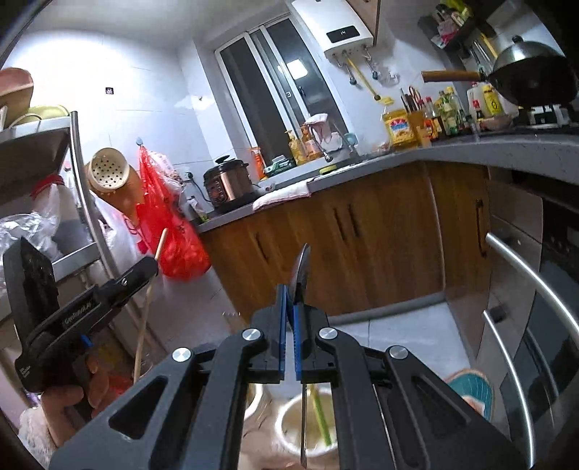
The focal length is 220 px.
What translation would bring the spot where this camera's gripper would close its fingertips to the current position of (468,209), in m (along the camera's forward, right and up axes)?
(0.326, 0.492, 0.114)

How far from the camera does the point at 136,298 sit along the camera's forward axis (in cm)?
65.3

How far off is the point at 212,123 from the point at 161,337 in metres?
1.394

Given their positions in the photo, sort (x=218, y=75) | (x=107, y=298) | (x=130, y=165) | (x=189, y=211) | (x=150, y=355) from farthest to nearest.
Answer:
(x=218, y=75)
(x=189, y=211)
(x=130, y=165)
(x=150, y=355)
(x=107, y=298)

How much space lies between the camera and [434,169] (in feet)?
2.151

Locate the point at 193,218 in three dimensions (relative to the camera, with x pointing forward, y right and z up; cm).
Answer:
(114.5, -51.6, 10.2)

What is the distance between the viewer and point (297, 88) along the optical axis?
1.408m

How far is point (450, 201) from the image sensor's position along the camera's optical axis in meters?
0.586

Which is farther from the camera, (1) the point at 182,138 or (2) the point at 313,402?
(1) the point at 182,138

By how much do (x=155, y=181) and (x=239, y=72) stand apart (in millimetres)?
1256

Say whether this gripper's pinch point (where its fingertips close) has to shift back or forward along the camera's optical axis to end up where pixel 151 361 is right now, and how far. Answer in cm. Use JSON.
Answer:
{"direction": "forward", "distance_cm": 32.4}

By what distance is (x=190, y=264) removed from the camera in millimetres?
940

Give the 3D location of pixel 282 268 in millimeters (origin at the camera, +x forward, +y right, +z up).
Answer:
(1109, -25, -155)

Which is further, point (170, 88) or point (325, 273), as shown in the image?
point (170, 88)

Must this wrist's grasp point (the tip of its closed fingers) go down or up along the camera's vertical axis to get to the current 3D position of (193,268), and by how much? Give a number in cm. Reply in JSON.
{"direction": "down", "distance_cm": 10.3}

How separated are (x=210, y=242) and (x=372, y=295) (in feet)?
2.953

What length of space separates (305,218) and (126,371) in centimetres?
95.7

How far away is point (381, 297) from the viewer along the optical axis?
1.012 meters

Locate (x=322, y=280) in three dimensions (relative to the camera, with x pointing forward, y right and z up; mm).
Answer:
(1068, 174, -211)

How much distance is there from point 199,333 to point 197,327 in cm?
3.2

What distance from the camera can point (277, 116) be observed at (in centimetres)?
152.0

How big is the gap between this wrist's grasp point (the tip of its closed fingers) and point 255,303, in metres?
1.191

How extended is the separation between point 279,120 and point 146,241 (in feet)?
4.225

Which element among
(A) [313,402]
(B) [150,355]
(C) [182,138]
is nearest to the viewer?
(A) [313,402]

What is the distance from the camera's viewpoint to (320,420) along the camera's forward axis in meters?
0.164

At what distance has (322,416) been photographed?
0.168 meters
